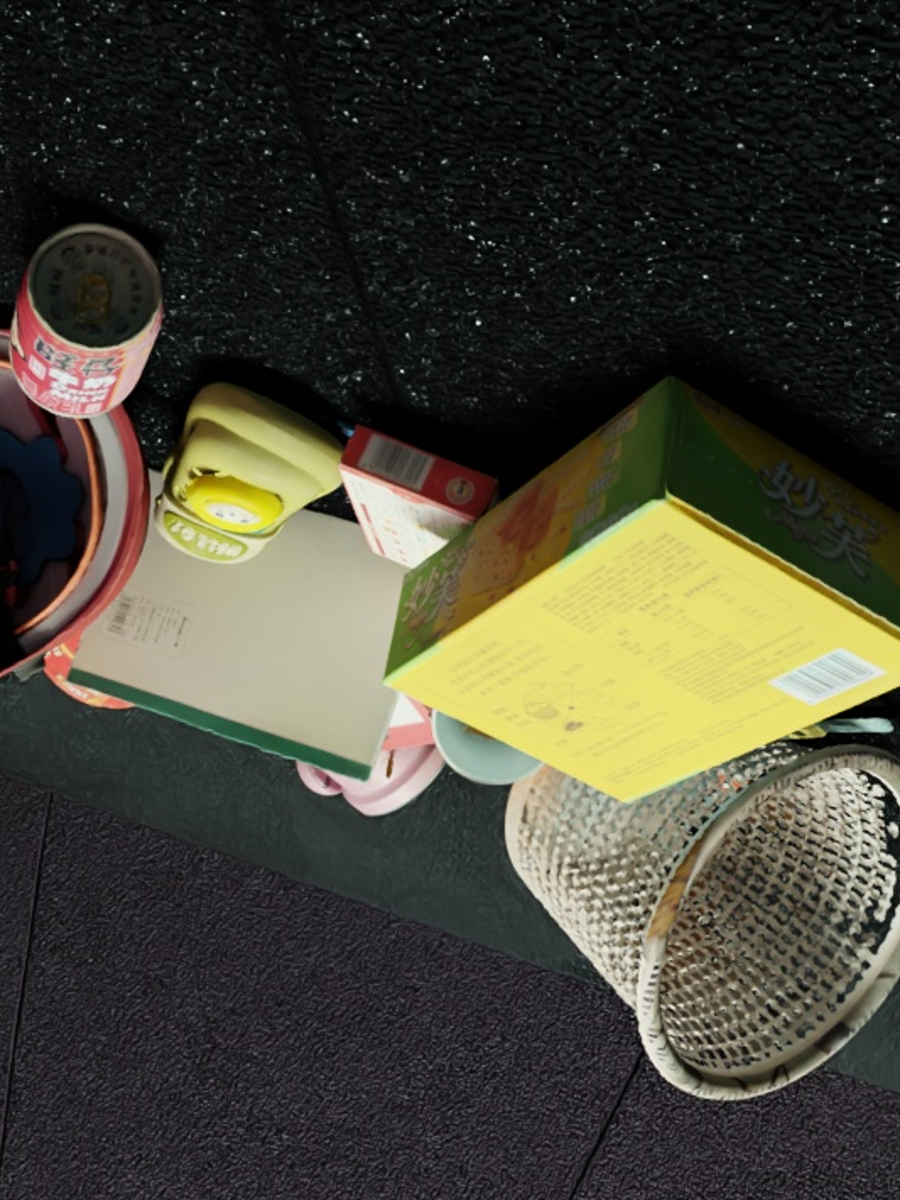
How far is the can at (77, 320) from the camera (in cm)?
72.4
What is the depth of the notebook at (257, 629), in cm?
94.8
